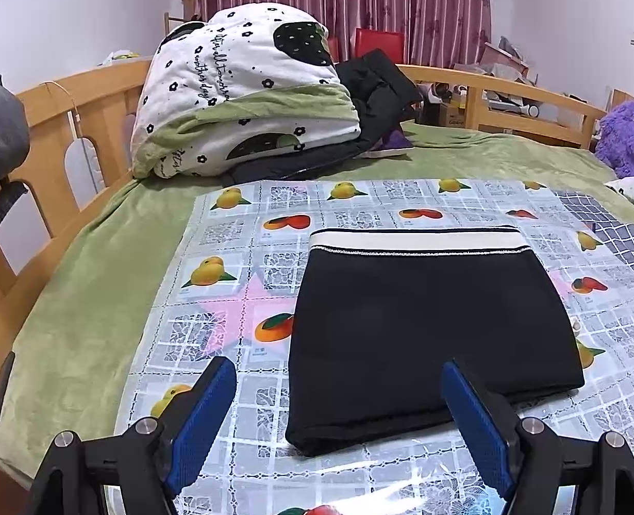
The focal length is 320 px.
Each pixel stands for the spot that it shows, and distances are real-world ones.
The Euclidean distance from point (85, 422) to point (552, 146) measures one hundred sixty-five centimetres.
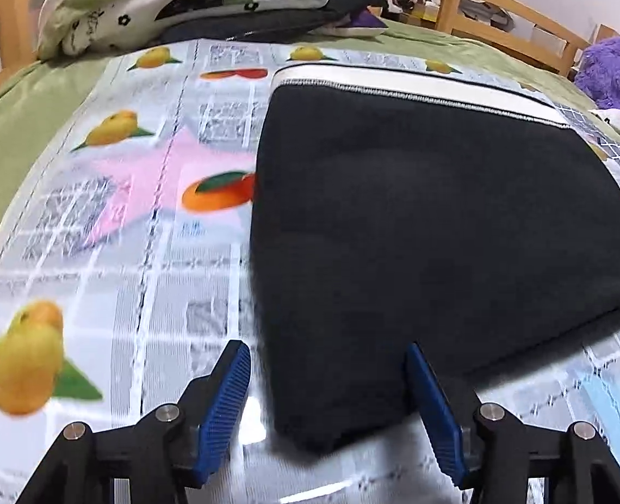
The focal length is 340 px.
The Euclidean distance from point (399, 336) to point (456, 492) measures seven centimetres.
